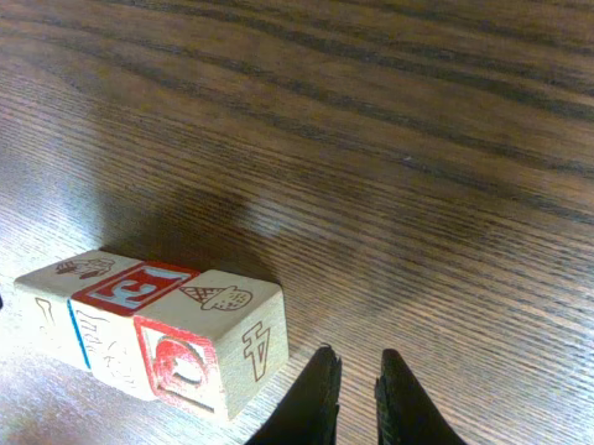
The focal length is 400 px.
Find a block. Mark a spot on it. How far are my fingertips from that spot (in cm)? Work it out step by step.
Where the fingertips would meet: pixel (354, 368), depth: about 9.5 cm
Block: pixel (212, 329), depth: about 10.4 cm
Forward = object depth - fingertip depth = 10.4 - 9.5 = 0.9 cm
Right of the fingertips: about -3.7 cm
Down from the fingertips: about -0.7 cm
Straight-line distance = sqrt(forward^2 + right^2 + down^2) = sqrt(0.9^2 + (-3.7)^2 + (-0.7)^2) = 3.9 cm
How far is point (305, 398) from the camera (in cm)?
6.8
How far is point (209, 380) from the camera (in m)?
0.11
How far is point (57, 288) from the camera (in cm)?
12.9
